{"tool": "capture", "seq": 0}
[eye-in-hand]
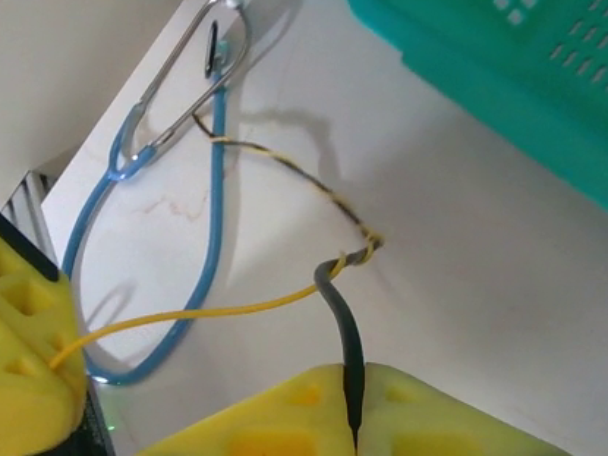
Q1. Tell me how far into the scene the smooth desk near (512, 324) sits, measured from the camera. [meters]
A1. 0.266 metres

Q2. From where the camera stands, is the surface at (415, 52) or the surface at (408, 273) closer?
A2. the surface at (415, 52)

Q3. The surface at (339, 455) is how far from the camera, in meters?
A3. 0.067 metres

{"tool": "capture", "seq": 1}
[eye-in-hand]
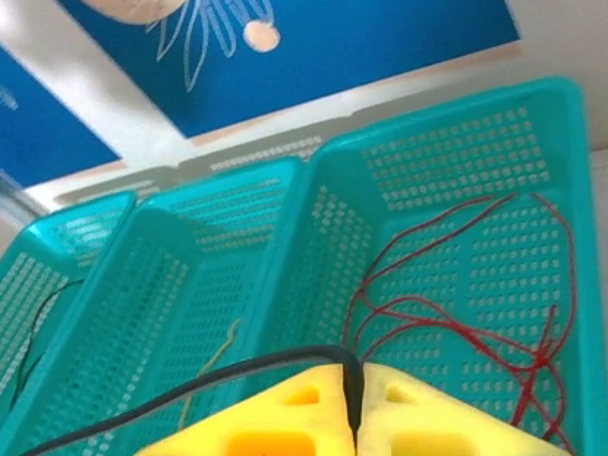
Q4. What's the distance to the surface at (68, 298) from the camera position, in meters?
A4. 0.884 metres

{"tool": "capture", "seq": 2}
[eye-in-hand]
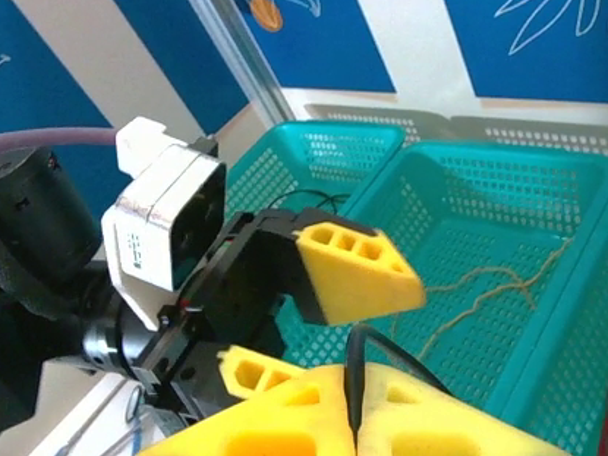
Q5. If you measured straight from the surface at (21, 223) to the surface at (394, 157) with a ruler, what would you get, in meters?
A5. 0.511 metres

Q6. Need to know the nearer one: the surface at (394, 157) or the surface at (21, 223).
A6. the surface at (21, 223)

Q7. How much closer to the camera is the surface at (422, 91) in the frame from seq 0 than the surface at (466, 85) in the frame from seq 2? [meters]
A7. 0.337 metres

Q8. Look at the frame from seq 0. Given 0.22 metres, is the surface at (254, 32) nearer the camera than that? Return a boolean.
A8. false

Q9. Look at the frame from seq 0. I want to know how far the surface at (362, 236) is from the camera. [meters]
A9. 0.334 metres

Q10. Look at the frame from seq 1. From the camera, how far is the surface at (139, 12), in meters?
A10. 0.575 metres

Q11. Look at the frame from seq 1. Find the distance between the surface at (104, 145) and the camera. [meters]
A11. 0.781 metres

